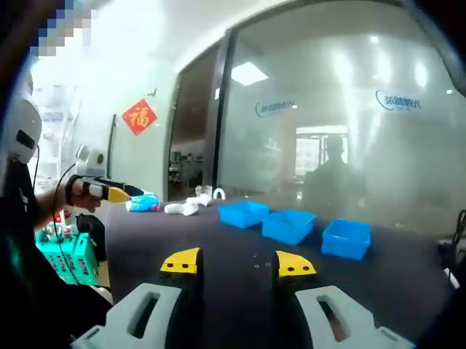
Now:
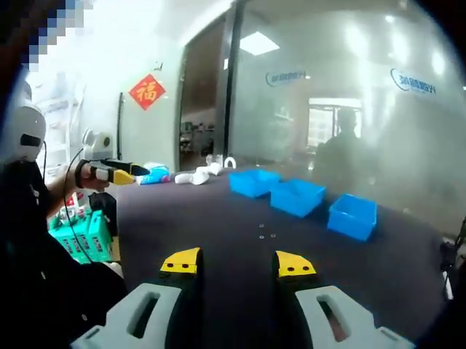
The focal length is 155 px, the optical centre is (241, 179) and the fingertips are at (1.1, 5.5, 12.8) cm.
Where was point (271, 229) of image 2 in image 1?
[265, 258]
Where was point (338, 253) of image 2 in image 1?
[335, 275]
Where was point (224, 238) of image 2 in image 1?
[218, 269]
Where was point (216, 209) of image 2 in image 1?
[207, 240]
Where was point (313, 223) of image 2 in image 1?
[306, 250]
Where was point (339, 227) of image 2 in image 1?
[333, 251]
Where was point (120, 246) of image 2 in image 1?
[109, 270]
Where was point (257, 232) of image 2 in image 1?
[251, 261]
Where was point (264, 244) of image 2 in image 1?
[259, 272]
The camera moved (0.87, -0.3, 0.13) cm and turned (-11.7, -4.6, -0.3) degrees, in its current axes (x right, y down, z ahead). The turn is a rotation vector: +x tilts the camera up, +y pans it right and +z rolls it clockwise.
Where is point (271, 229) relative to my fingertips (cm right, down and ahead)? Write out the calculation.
Match in image 1: (265, 258)
Lens distortion: small
Corrected for the turn = (265, 258) rotated by (11.7, 4.6, 0.3) degrees = (275, 222)
Shift in y = 222 - 229 = -7 px, too small to triangulate
Depth by eye ≈ 30.9 cm
Right of the camera ≈ 6.3 cm
Down from the camera ≈ 10.6 cm
Offset = (right, down, depth) - fingertips = (6.3, 10.6, 30.9) - (1.1, 5.5, 12.8) = (5.2, 5.1, 18.1) cm
Would the fingertips close on that exact spot? no
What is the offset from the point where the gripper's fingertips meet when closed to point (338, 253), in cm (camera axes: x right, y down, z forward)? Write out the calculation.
Match in image 1: (335, 275)
Lens distortion: too large to triangulate
Depth by eye ≈ 21.9 cm
Right of the camera ≈ 18.0 cm
Down from the camera ≈ 13.7 cm
Offset = (right, down, depth) - fingertips = (18.0, 13.7, 21.9) - (1.1, 5.5, 12.8) = (16.9, 8.2, 9.1) cm
Would the fingertips close on that exact spot? no
